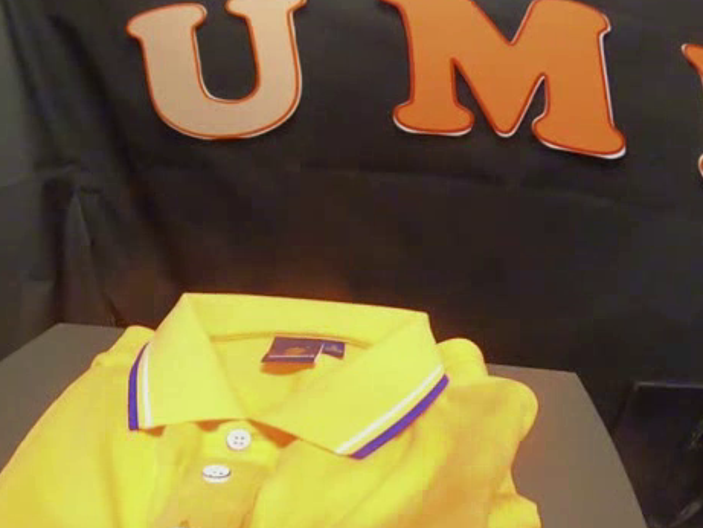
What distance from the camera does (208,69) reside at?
766 mm

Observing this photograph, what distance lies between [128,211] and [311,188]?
1.167 feet

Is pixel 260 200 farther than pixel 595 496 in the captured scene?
Yes

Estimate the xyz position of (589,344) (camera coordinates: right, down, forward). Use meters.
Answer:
(0.433, 0.127, 0.787)

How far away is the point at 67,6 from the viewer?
2.445ft

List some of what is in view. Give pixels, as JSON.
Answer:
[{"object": "yellow polo shirt", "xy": [331, 493]}]

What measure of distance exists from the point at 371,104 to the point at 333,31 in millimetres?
156

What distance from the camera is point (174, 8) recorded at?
0.733 meters

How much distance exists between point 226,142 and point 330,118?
0.604ft

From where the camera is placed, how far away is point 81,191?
0.847 m

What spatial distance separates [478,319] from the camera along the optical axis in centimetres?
81.5

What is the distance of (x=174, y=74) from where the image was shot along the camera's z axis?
0.775 meters

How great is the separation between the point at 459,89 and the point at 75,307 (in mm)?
842

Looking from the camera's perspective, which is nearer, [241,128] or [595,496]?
[595,496]

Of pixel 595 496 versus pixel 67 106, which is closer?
pixel 595 496

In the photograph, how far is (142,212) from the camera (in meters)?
0.865

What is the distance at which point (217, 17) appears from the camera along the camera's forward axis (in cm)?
73.4

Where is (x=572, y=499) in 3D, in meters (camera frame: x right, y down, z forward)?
(0.164, 0.160, 0.270)
